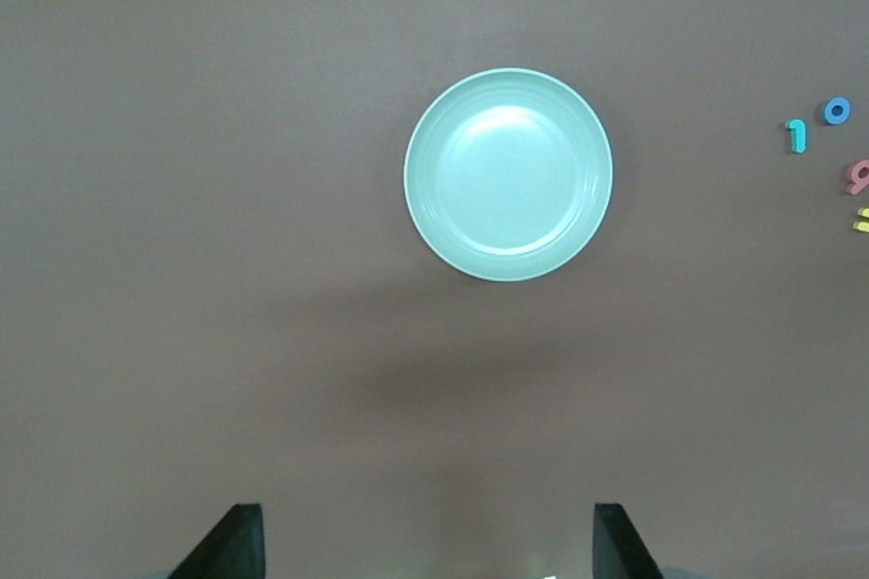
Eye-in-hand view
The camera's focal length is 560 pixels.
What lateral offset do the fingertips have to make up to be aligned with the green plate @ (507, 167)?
Right: 5.1 cm
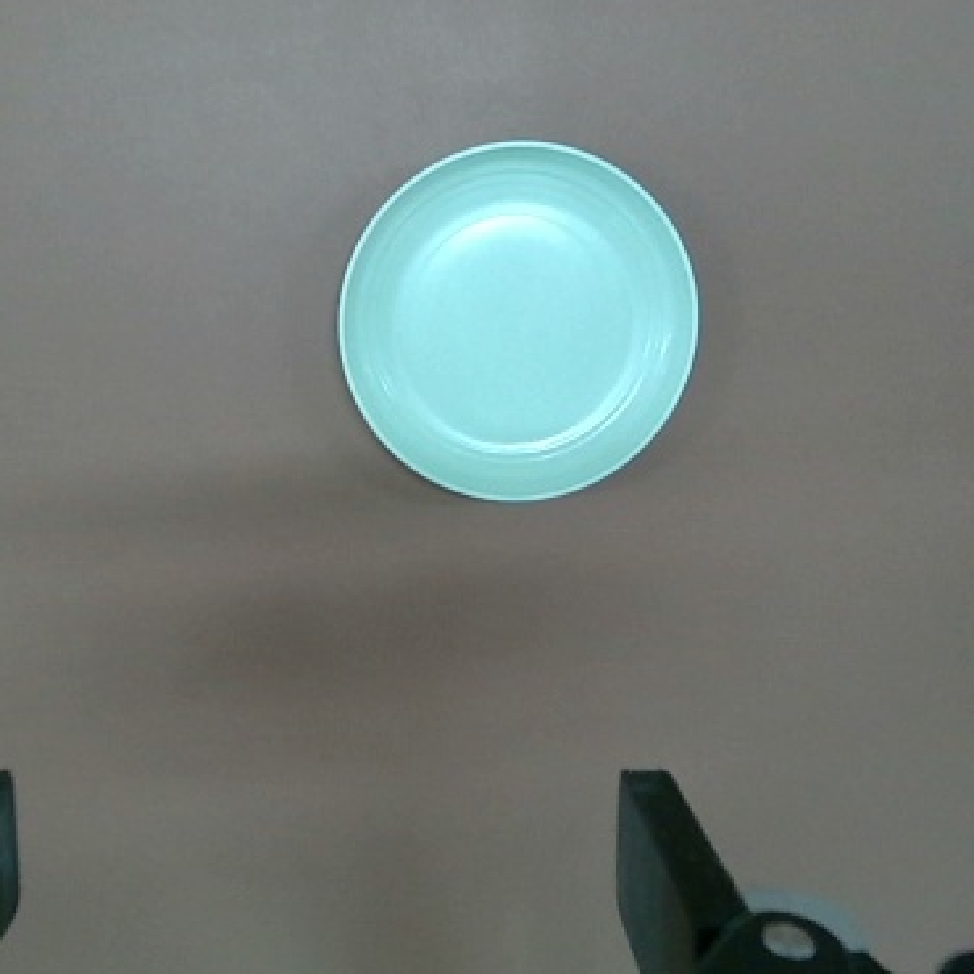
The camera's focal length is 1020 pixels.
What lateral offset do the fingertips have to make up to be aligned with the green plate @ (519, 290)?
Right: 8.6 cm
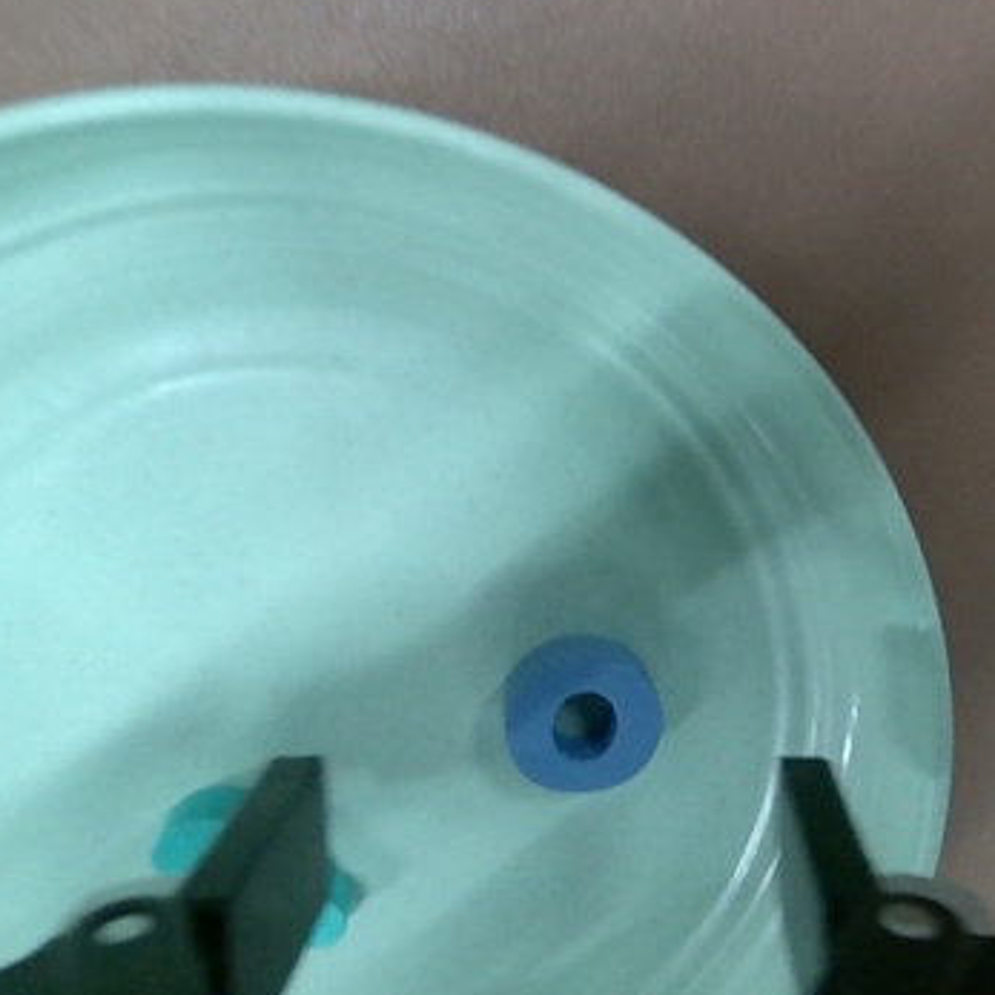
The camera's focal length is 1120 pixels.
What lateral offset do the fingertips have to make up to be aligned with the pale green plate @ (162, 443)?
Left: 5.6 cm
